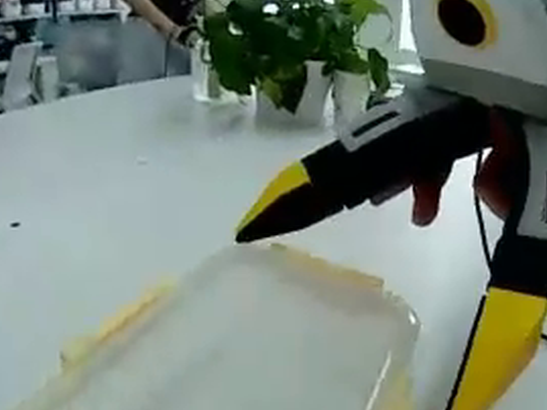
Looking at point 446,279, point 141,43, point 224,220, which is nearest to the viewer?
point 446,279

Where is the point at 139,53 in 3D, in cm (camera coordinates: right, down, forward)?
(-47.6, -57.7, 148.3)

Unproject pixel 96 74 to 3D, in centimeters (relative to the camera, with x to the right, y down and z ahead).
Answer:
(-87.7, -70.1, 201.4)

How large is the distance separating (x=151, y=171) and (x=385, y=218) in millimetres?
287

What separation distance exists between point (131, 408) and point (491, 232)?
43.9 cm

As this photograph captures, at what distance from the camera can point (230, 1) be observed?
27.79 inches

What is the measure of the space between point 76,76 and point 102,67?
147 mm

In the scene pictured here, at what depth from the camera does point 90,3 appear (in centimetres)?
441.4

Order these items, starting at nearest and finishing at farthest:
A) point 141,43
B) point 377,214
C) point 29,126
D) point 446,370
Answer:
point 446,370, point 377,214, point 29,126, point 141,43

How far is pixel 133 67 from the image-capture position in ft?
4.936

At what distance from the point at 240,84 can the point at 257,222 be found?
64.6 cm

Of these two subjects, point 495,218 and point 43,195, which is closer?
point 43,195

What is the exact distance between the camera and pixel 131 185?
0.479 m

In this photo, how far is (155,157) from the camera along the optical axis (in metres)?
0.580

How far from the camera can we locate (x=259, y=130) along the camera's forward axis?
75.9 centimetres

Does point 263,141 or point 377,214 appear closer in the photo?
point 377,214

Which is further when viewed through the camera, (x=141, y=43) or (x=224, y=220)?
(x=141, y=43)

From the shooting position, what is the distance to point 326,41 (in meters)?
0.720

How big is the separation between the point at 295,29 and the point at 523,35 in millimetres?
594

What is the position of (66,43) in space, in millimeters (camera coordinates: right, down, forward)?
(-1181, -1008, 2230)

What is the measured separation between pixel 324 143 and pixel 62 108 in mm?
625

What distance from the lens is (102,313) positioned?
0.267 meters

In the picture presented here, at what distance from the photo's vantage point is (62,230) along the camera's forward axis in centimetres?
36.7
